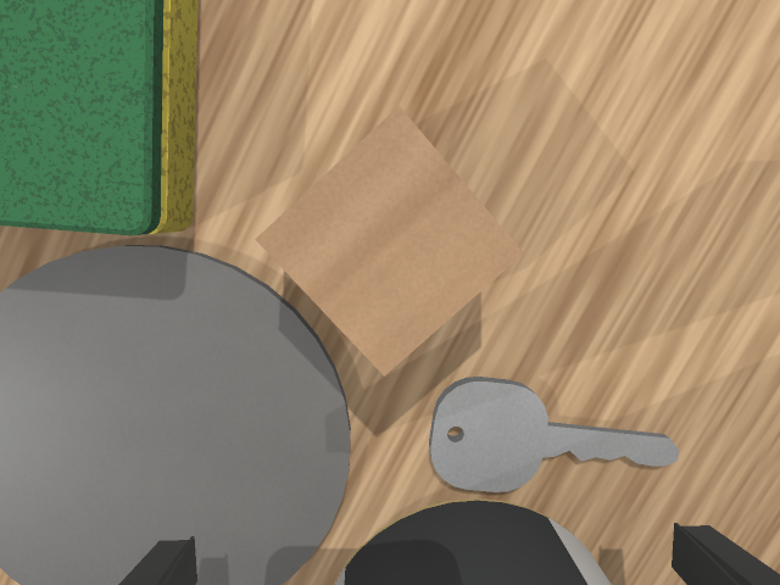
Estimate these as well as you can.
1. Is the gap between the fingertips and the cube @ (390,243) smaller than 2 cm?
No.
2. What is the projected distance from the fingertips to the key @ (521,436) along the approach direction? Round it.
Ignoring sideways offset, the key @ (521,436) is ahead of the fingertips along the tool axis by 3 cm.
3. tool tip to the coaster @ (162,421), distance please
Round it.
The Euclidean distance from the gripper fingertips to the coaster @ (162,421) is 7 cm.
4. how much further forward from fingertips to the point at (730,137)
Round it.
To be level with the point at (730,137), the gripper must still advance 3 cm.
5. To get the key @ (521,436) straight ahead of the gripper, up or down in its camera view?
To line up on the key @ (521,436), the camera view shows the gripper should go up.
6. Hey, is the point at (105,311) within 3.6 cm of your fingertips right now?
No.
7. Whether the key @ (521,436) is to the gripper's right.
Yes.
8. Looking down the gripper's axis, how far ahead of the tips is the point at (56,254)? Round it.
Depth-wise, along the approach, the point at (56,254) lies in front of the fingers by 3 cm.
